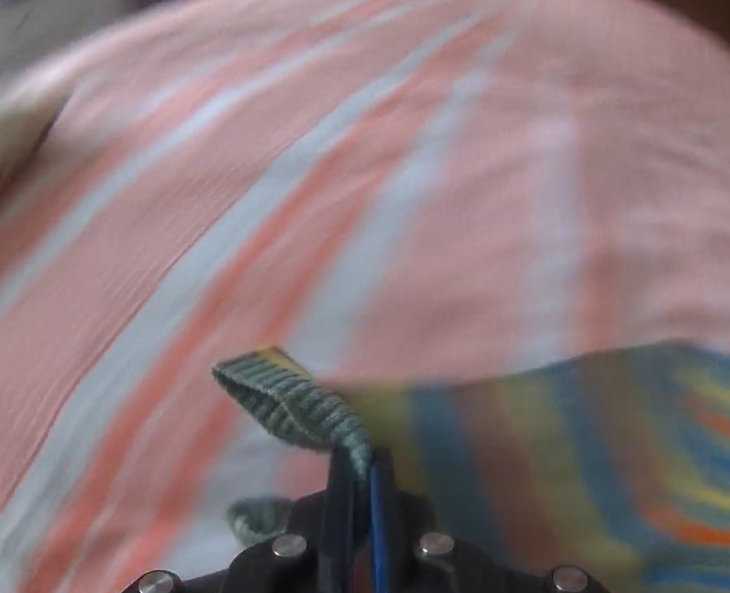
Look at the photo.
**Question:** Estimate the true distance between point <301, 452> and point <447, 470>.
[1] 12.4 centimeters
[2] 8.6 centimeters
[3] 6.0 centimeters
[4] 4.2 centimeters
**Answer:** [3] 6.0 centimeters

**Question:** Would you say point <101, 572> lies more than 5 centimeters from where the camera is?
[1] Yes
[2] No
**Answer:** [1] Yes

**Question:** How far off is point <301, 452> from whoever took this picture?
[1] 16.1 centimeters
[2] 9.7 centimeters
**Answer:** [1] 16.1 centimeters

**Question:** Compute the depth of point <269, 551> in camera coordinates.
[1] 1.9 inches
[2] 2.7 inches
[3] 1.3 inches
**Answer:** [2] 2.7 inches

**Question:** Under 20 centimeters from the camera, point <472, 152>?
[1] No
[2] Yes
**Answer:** [1] No

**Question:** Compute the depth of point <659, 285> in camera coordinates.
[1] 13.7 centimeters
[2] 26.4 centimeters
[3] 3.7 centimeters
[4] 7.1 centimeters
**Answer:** [2] 26.4 centimeters

